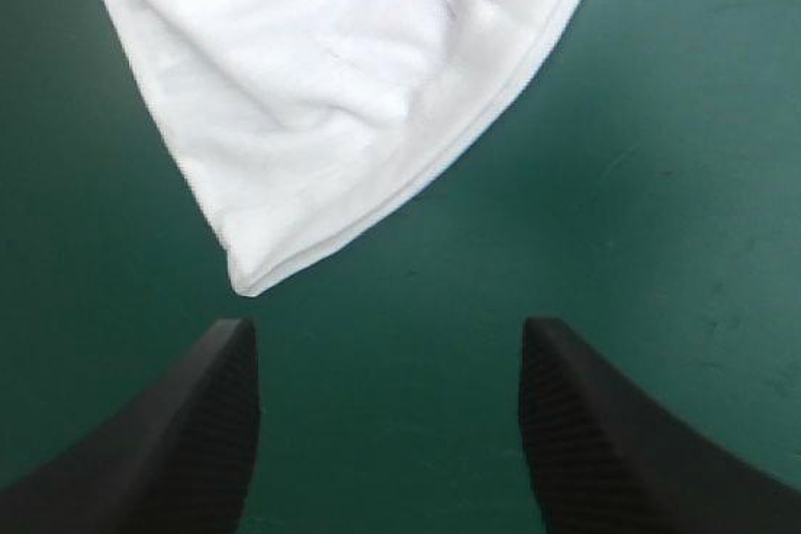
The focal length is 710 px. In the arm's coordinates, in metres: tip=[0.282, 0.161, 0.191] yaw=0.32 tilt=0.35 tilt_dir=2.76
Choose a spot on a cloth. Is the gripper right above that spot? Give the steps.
Cloth: pixel (327, 26)
Going straight down, the gripper lands at: (475, 238)
Gap right in the image ≈ -0.050 m
Gap up in the image ≈ 0.066 m
Image right, in the arm's axes = (cos(yaw), sin(yaw)) = (cos(0.32), sin(0.32)) = (0.949, 0.315)
Image up, in the arm's axes = (-sin(yaw), cos(yaw)) = (-0.315, 0.949)
Move = gap right · image right + gap up · image up = -0.050 · (0.949, 0.315) + 0.066 · (-0.315, 0.949) = (-0.068, 0.047) m
Target = tip + move = (0.282, 0.161) + (-0.068, 0.047) = (0.214, 0.208) m
Distance to move = √((-0.068)² + 0.047²) = 0.083 m
Lined up (within 0.02 m)? 0.083 ≥ 0.02, so no
